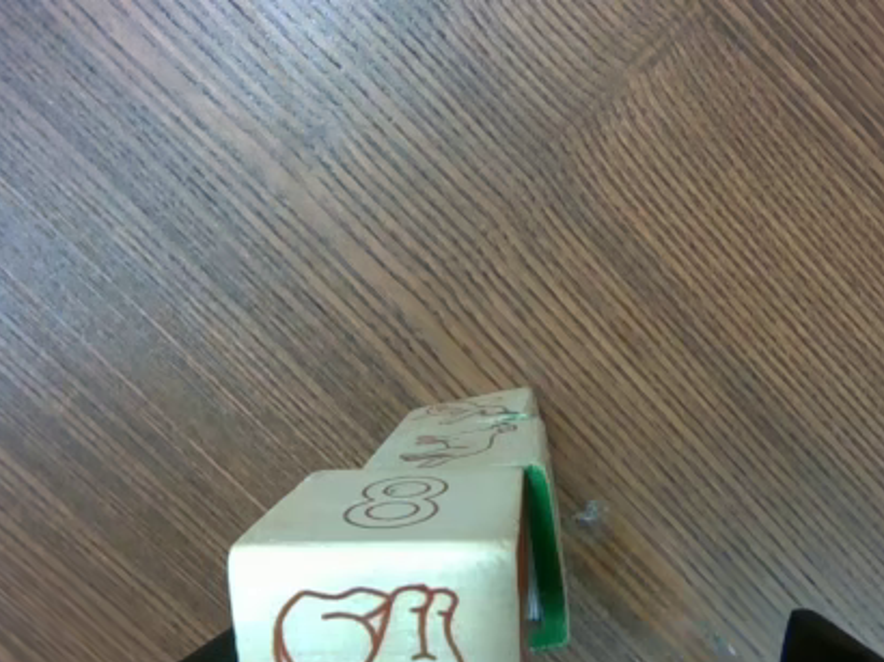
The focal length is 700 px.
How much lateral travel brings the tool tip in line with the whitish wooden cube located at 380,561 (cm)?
1.6 to the left
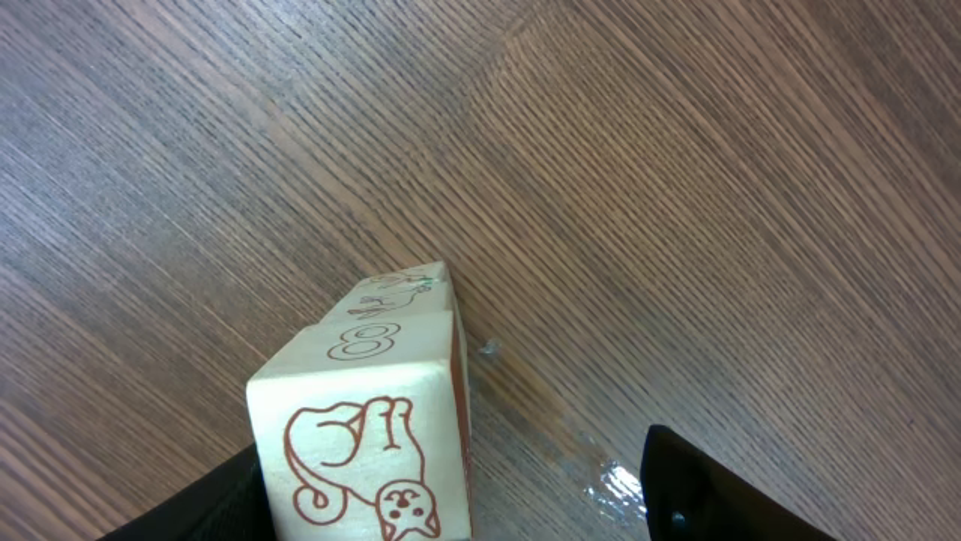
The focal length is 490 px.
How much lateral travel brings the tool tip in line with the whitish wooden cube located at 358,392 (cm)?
1.7 to the left
